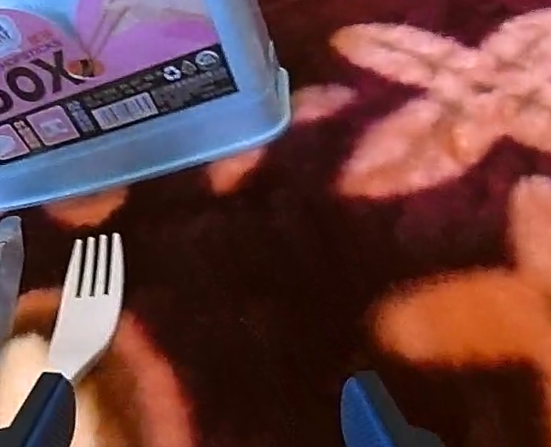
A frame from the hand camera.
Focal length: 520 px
Estimate depth: the spot at (525, 57). 8.7 in
From the spot at (298, 262), how far is the spot at (269, 411)? 2.1 in
Say which is more distant from the camera: the spot at (298, 262) or the spot at (463, 2). The spot at (463, 2)
I want to know how far the spot at (525, 57) is from the spot at (173, 326). 7.8 in
The spot at (269, 411) or the spot at (251, 0), which one's closer? The spot at (269, 411)
How far is the spot at (173, 326) from where the picture was taken? 6.4 in
Compute the depth of the spot at (423, 383) in camera coordinates. 5.1 in
